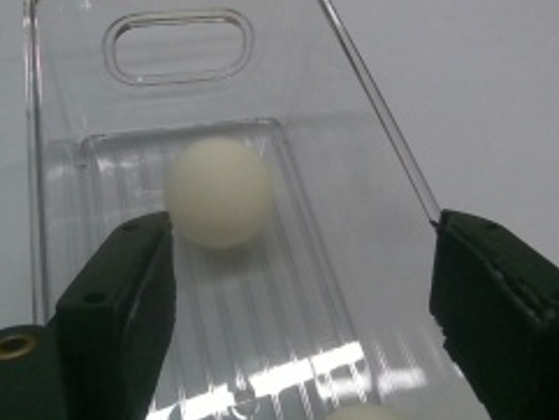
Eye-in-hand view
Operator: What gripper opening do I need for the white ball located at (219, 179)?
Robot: It's about 3.7 centimetres across.
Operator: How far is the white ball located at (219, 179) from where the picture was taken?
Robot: Around 17.5 centimetres.
